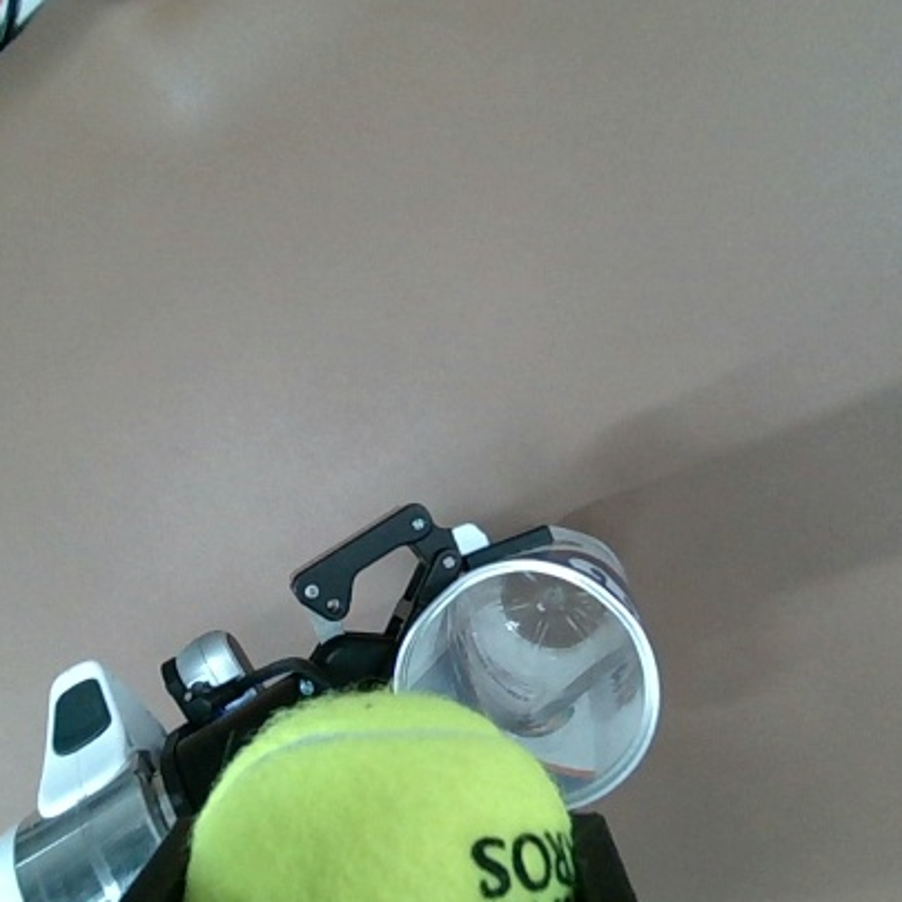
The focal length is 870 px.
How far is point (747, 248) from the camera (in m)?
0.39
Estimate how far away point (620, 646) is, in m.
0.31
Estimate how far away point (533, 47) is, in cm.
40.5
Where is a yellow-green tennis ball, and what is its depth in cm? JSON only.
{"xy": [379, 898], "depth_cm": 11.6}
